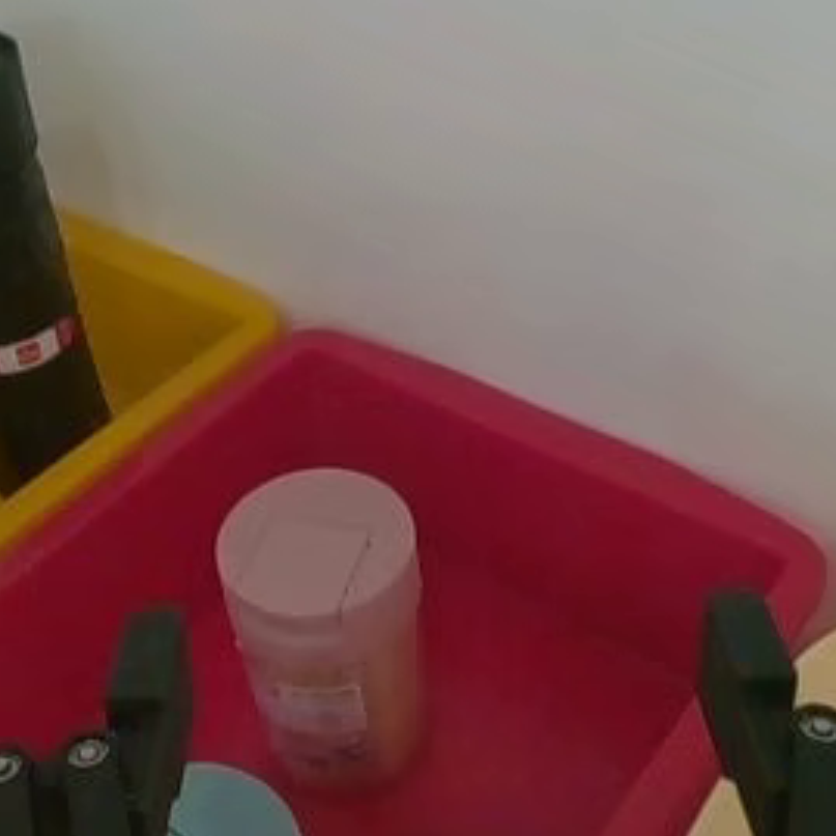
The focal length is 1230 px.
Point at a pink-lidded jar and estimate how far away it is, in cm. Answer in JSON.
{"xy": [318, 548], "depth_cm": 29.8}
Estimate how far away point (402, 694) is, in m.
0.315
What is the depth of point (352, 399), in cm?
38.2
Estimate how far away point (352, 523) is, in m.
0.303
